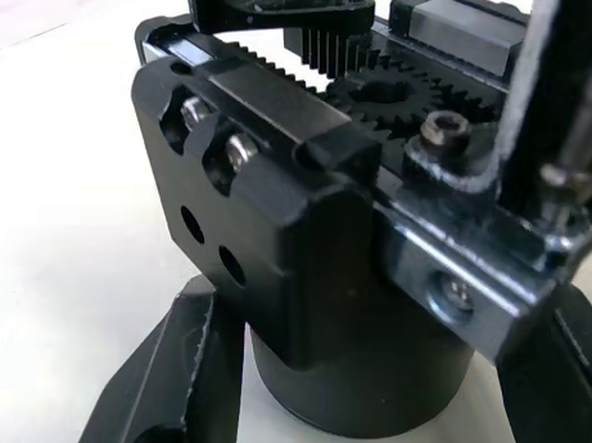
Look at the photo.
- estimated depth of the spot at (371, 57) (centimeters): 8.1
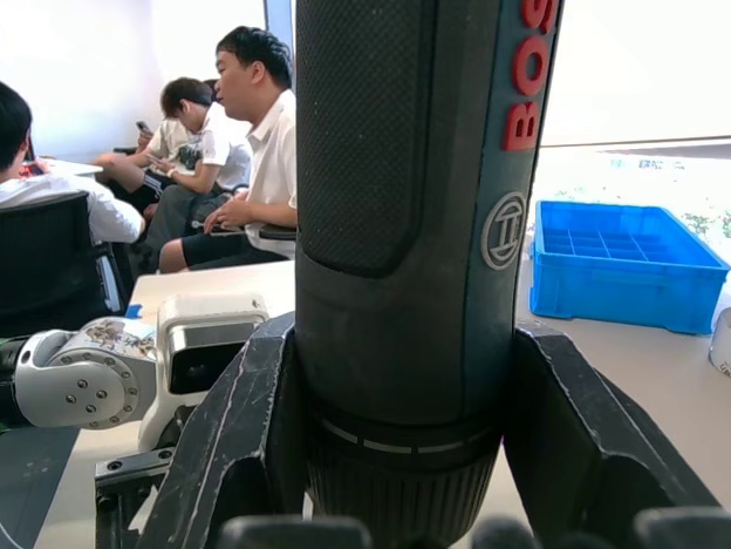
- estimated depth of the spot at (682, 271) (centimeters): 48.9
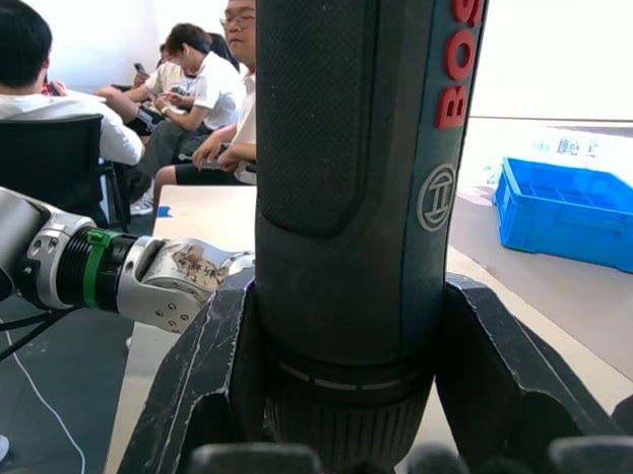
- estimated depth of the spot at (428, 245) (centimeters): 6.5
